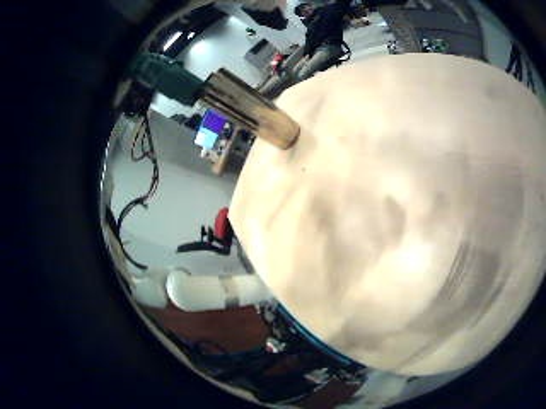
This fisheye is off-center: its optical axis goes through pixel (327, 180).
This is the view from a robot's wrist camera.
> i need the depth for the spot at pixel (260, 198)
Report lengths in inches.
13.3 in.
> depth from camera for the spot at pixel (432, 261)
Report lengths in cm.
9.7 cm.
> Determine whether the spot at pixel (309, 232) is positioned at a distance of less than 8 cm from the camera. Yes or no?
No.
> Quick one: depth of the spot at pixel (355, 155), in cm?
19.8 cm.
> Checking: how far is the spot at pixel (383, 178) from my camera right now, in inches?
6.4 in.
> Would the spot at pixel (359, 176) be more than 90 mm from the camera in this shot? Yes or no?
Yes.
